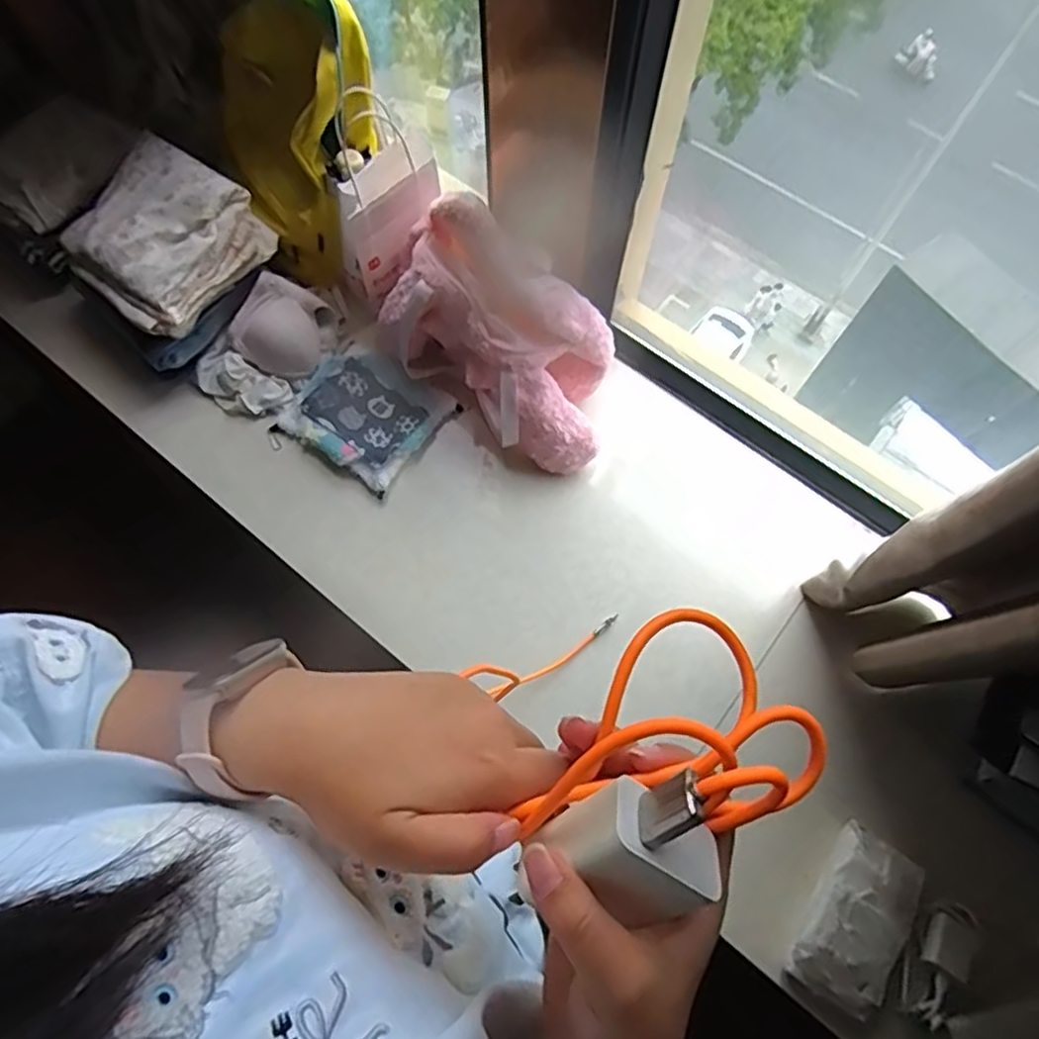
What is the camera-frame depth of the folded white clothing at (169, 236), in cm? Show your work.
Opposite edges: (126, 155), (260, 267)
Physical size across the view ≈ 26.5 cm
Size in pixels = √((260 − 126)² + (267 − 155)²) = 175 px
Focal length ≈ 660 px
Depth = focal length × physical size / size in pixels = 660 × 26.5 / 175 = 99.9 cm
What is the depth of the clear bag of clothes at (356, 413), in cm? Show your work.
Opposite edges: (311, 376), (420, 451)
Physical size across the view ≈ 20.9 cm
Size in pixels = √((420 − 311)² + (451 − 376)²) = 132 px
Depth = focal length × physical size / size in pixels = 660 × 20.9 / 132 = 104.5 cm
